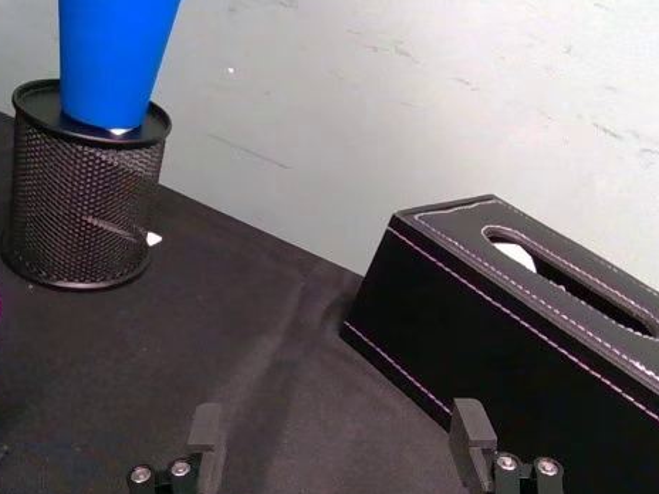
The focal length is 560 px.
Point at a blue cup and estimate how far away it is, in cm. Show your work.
Location: (120, 0)
Edges: (59, 25), (163, 56)
Apparent size = sqrt((163 - 59)^2 + (56 - 25)^2) = 109 px
Actual size: about 5.1 cm
Distance = focal length * actual size / apparent size = 560 * 5.1 / 109 = 26.2 cm
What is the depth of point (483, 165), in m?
0.64
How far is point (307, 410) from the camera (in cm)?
30.0
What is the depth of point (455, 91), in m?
0.62
